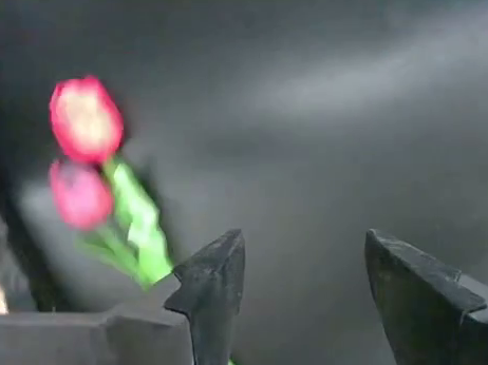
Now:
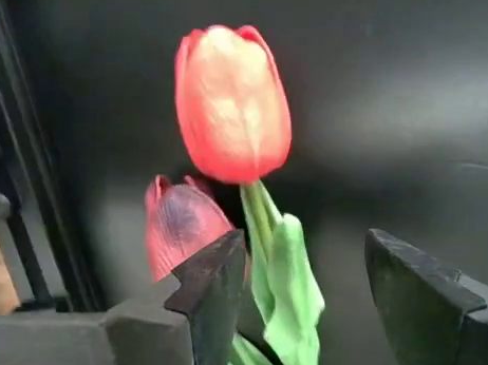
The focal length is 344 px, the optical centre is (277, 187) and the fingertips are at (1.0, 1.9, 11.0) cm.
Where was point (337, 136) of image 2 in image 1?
[173, 126]
